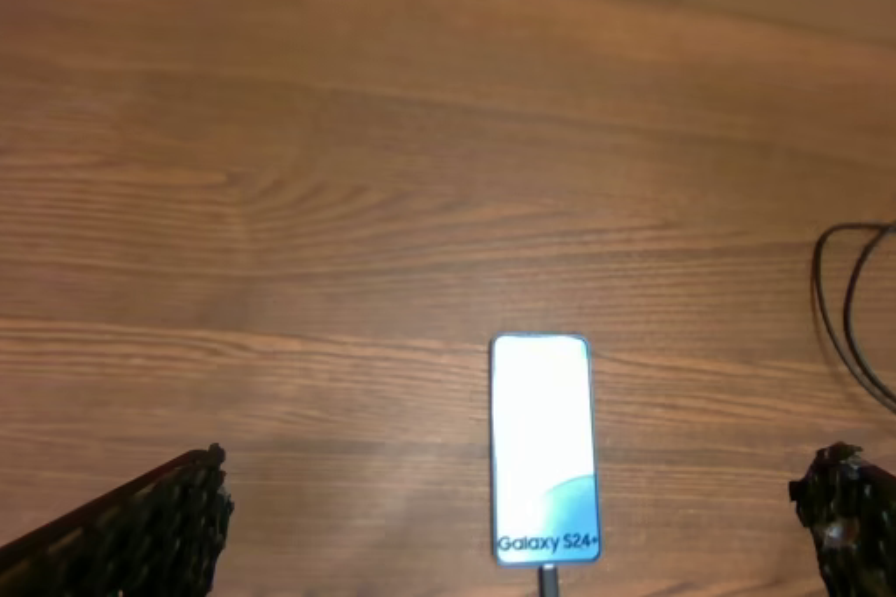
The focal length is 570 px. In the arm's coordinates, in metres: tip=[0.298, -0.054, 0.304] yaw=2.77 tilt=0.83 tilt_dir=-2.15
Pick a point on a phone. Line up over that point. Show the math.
Phone: pixel (541, 393)
Spot straight below the gripper: (389, 486)
Error right in the picture: about 0.105 m
Error up in the picture: about 0.067 m
Picture right, in the arm's axes = (cos(yaw), sin(yaw)) = (cos(2.77), sin(2.77)) = (-0.932, 0.363)
Picture up, in the arm's axes = (-sin(yaw), cos(yaw)) = (-0.363, -0.932)
Move = error right * picture right + error up * picture up = 0.105 * (-0.932, 0.363) + 0.067 * (-0.363, -0.932) = (-0.122, -0.024) m
Goal = tip + move = (0.298, -0.054) + (-0.122, -0.024) = (0.176, -0.078) m
Distance to move = sqrt((-0.122)^2 + (-0.024)^2) = 0.124 m
Lined up before moving (within 0.02 m)? 0.124 >= 0.02, so no
